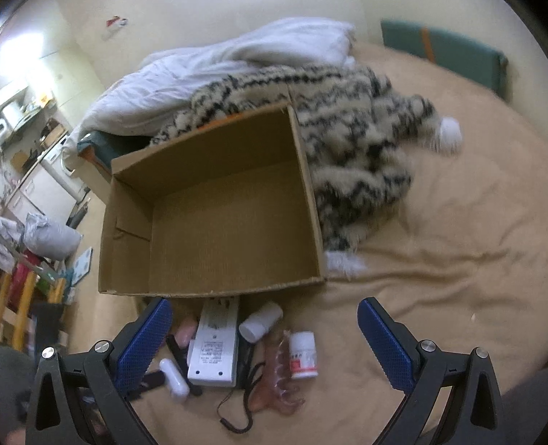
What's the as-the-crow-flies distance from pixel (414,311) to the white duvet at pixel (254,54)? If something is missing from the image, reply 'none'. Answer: Around 0.750 meters
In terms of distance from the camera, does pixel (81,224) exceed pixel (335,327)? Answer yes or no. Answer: Yes
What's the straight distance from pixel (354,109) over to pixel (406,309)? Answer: Around 0.313 meters
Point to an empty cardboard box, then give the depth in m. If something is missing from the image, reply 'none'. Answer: (225,217), 0.313 meters
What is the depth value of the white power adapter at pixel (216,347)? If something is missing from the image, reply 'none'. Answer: Around 0.192 meters
